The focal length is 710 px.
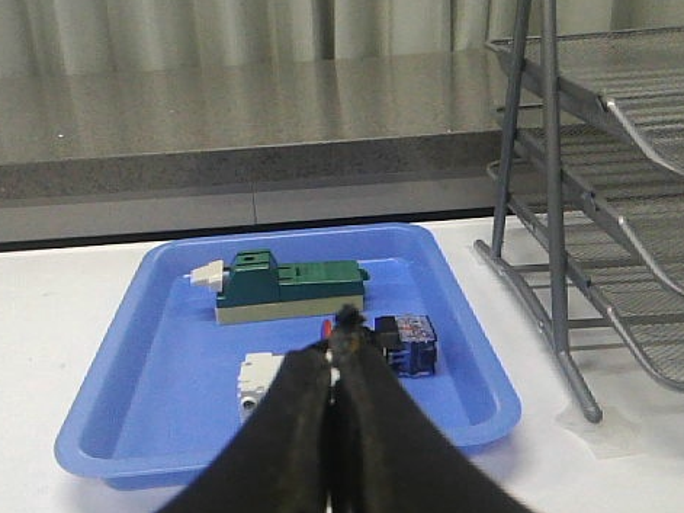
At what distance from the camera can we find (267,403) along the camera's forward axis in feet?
0.334

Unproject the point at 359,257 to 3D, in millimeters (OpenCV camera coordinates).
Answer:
(16, 1, 665)

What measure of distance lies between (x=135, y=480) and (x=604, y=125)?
32.2cm

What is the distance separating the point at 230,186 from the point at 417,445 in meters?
0.664

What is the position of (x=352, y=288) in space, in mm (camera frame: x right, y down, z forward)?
(8, 25, 567)

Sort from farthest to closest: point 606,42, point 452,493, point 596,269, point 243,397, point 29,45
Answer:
point 29,45
point 606,42
point 596,269
point 243,397
point 452,493

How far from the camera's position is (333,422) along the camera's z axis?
0.361 ft

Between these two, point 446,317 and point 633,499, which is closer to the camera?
point 633,499

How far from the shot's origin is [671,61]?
64.9cm

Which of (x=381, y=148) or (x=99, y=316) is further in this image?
(x=381, y=148)

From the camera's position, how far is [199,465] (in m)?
0.382

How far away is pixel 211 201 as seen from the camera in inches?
29.12

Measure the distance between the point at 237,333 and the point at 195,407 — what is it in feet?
0.313

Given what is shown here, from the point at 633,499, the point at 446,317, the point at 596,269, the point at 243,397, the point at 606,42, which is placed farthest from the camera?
the point at 606,42

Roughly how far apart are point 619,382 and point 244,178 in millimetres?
411

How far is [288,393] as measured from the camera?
10.5cm

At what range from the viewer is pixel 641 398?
1.501ft

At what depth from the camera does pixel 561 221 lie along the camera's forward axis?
1.525ft

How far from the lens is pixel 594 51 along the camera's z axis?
64.7cm

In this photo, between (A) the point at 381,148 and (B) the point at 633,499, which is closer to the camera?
(B) the point at 633,499

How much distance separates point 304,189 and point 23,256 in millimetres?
294

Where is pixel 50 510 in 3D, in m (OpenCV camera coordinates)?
(-0.160, 0.139, 0.395)

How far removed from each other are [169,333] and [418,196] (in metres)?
0.317
